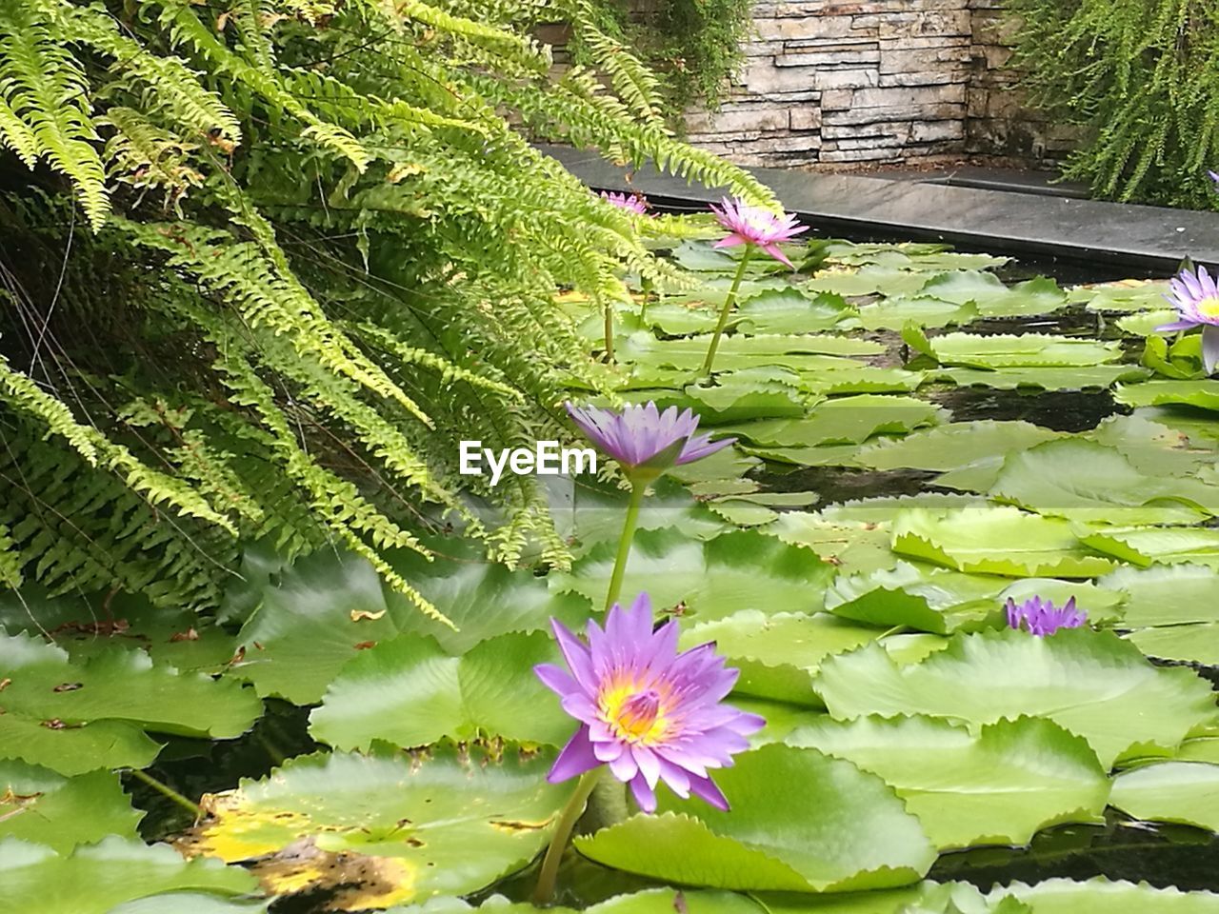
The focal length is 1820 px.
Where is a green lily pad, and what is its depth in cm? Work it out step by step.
Location: (1030, 687)
Opposite edges: (822, 673), (1213, 702)
Size in pixels = √((1213 - 822)² + (702 - 673)²) = 392 px
Actual size ≈ 28.9 cm
Distance from the camera = focal length × actual size / size in pixels = 1820 × 28.9 / 392 = 134.2 cm
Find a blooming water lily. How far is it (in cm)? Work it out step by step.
Location: (641, 716)
Opposite edges: (544, 899), (675, 623)
Size in pixels = √((675 - 544)² + (899 - 623)²) = 306 px
Actual size ≈ 17.3 cm
Distance from the camera = focal length × actual size / size in pixels = 1820 × 17.3 / 306 = 102.9 cm
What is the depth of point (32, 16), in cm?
129.5
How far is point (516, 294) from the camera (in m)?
1.607
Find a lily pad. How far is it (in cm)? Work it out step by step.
Location: (775, 830)
Opposite edges: (575, 840), (917, 825)
Size in pixels = √((917 - 575)² + (840 - 825)²) = 342 px
Actual size ≈ 21.2 cm
Distance from the camera = focal length × actual size / size in pixels = 1820 × 21.2 / 342 = 112.8 cm
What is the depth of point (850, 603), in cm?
147.1
